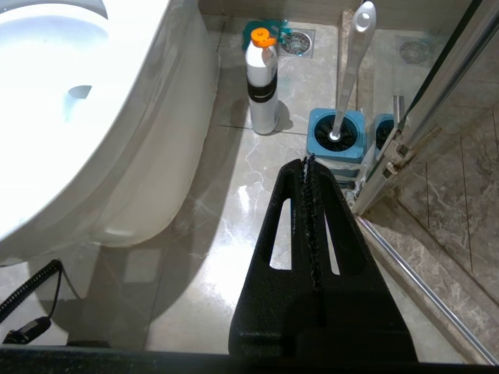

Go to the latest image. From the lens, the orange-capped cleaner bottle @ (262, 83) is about 25.2 inches away.
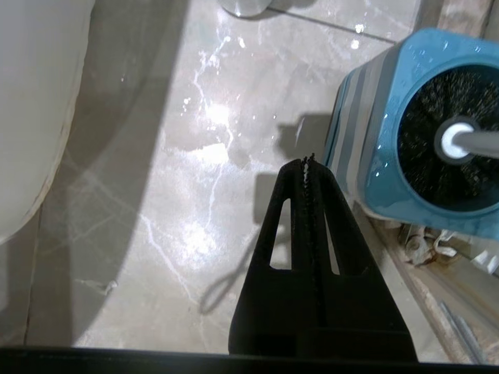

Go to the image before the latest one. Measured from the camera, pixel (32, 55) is 22.2 inches away.
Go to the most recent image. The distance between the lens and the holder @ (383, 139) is 6.3 inches.
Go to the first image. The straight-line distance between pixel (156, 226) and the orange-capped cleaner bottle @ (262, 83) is 13.8 inches.
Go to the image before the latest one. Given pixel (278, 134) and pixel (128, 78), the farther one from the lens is pixel (278, 134).
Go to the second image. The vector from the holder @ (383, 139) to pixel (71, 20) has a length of 11.5 inches.
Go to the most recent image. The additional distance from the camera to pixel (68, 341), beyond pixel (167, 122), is 2.1 inches.
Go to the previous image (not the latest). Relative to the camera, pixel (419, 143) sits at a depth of 15.3 inches.
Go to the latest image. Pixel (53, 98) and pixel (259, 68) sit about 7.4 inches from each other.
